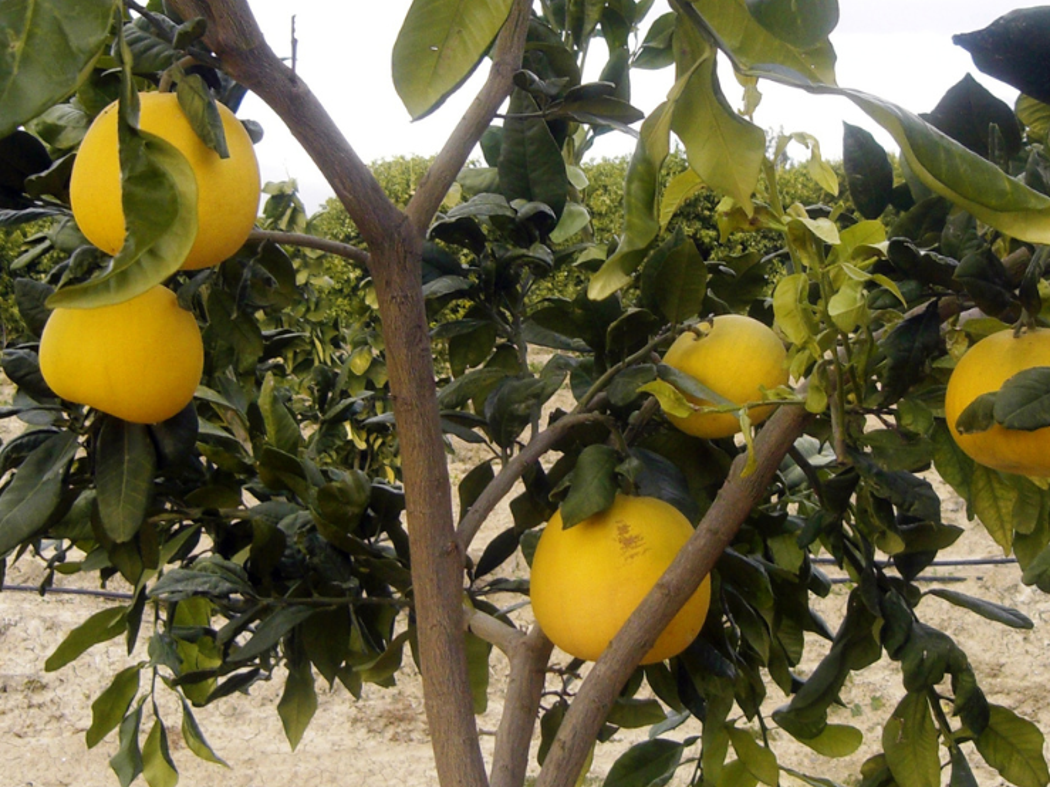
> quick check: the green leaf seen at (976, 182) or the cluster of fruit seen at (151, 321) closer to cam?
The green leaf
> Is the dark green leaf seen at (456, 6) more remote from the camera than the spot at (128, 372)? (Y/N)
N
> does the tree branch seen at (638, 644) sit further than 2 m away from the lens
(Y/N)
N
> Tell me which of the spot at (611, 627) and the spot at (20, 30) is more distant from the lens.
The spot at (611, 627)
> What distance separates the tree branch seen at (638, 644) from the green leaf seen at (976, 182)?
0.57 m
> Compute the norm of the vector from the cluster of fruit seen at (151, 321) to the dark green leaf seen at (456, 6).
0.40 m
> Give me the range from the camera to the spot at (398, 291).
1.37 m
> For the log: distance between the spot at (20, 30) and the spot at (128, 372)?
0.46 m
